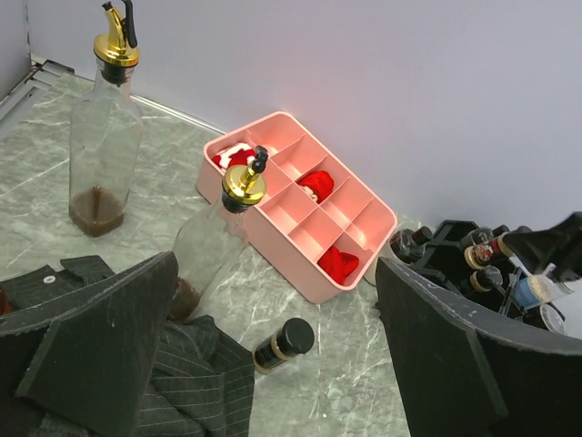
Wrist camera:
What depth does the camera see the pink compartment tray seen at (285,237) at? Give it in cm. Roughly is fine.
51
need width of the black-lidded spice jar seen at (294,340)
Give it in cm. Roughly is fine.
4
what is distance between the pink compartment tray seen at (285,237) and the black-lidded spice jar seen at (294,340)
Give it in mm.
157
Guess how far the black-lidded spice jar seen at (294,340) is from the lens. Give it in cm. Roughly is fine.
40
